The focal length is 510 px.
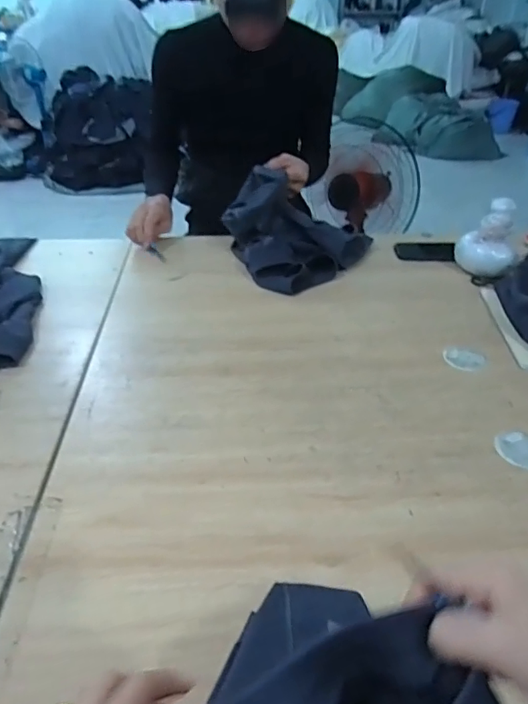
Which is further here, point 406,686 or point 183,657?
point 183,657

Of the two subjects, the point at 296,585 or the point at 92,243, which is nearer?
the point at 296,585

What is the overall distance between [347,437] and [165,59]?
1030 millimetres

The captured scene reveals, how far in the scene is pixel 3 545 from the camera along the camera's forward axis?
0.546 metres

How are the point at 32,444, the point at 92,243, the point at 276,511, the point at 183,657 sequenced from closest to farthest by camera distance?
the point at 183,657 < the point at 276,511 < the point at 32,444 < the point at 92,243

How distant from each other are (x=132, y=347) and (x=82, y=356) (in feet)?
0.254

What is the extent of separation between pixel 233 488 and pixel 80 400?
27.1cm

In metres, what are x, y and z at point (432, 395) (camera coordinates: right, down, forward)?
(0.247, 0.064, 0.753)

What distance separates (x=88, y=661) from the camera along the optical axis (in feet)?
1.463

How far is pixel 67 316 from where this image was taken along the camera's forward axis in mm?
909

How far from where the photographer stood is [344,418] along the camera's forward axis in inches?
27.93

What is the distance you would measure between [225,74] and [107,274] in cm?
60.1

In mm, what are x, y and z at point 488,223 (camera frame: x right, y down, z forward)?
(437, -249, 1002)

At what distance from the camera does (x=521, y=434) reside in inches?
26.96

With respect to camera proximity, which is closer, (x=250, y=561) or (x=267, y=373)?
(x=250, y=561)

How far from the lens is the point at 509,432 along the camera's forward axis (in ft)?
2.258

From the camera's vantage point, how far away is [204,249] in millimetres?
1104

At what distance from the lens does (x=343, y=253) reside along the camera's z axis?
3.417 feet

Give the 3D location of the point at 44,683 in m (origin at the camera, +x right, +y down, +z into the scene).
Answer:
(-0.185, 0.280, 0.435)

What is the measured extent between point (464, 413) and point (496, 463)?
93mm

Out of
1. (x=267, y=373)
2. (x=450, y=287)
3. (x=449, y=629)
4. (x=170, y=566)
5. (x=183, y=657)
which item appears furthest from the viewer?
(x=450, y=287)

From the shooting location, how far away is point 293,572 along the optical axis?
528 mm

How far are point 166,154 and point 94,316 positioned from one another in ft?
2.070
